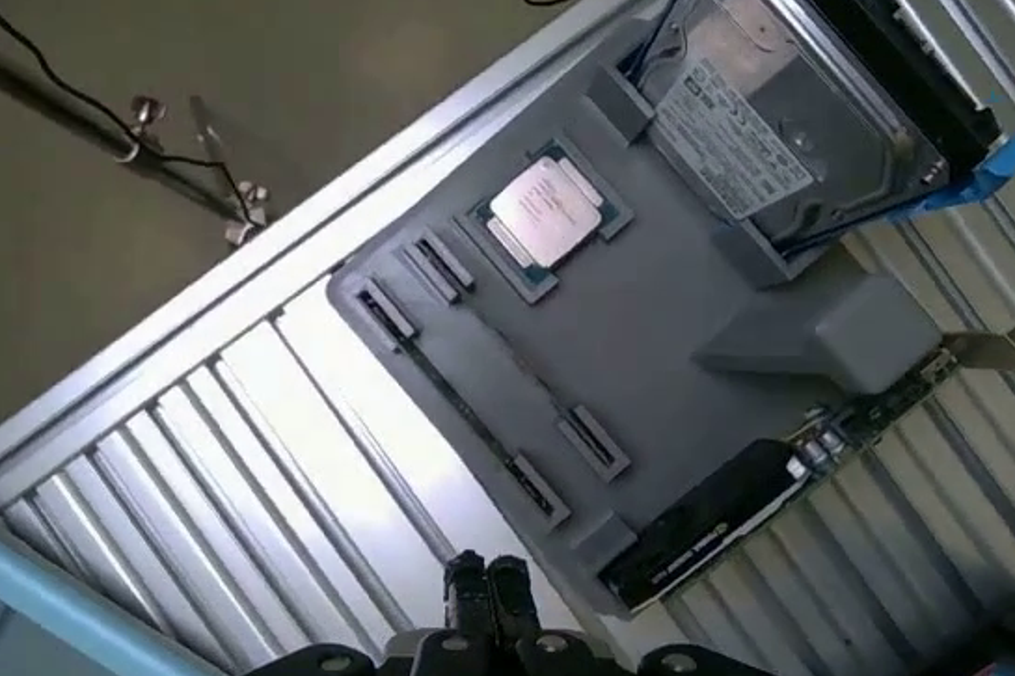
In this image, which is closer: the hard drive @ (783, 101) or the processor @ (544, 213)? It looks like the hard drive is nearer.
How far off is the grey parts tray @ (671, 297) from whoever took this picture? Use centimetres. Looks like 34.9cm.
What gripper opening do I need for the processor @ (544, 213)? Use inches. My estimate is 1.9in.
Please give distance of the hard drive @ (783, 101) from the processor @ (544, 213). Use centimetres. About 12.0cm.
